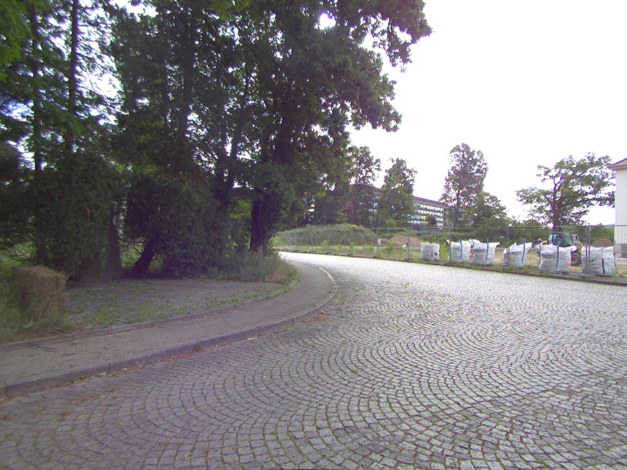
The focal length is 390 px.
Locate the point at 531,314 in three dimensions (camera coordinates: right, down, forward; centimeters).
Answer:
(438, 154, 779)

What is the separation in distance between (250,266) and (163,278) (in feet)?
9.26

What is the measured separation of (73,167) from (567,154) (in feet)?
304

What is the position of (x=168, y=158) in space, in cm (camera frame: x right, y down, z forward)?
(-495, -251, 1310)

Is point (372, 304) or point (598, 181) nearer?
point (372, 304)

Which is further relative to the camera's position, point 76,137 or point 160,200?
point 160,200

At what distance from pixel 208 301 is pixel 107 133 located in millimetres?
6062

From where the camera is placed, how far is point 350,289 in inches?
458

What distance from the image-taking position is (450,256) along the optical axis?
22.1m

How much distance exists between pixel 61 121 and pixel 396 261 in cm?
1763

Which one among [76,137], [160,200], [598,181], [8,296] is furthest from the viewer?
[598,181]

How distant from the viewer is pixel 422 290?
35.9 ft

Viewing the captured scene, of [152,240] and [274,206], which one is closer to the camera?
[152,240]

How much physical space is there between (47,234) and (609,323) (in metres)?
11.6

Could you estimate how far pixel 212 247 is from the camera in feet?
44.2

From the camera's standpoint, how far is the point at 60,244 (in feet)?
29.4

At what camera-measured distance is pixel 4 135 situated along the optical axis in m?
6.59

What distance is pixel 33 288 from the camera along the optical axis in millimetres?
6268

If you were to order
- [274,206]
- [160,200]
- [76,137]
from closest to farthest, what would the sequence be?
[76,137] < [160,200] < [274,206]

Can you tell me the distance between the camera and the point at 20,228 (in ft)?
28.3

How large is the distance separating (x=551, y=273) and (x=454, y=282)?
6535 mm

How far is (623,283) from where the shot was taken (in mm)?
13271

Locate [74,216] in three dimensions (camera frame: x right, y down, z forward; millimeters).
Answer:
(-5681, -432, 9123)
